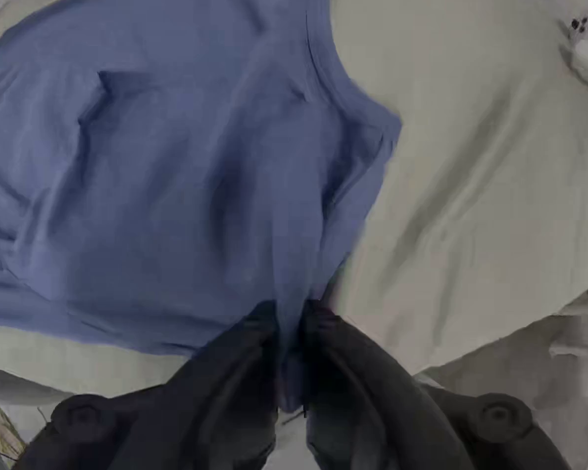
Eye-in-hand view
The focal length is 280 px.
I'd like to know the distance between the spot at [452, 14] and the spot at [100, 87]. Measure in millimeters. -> 312 mm
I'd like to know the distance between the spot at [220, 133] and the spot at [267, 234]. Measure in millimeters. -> 66 mm
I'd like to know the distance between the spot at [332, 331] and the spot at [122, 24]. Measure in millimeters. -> 307 mm
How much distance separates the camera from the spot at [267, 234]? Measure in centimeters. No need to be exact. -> 14 cm
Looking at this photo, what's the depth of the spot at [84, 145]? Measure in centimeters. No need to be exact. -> 15 cm
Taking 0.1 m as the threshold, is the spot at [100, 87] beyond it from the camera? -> yep
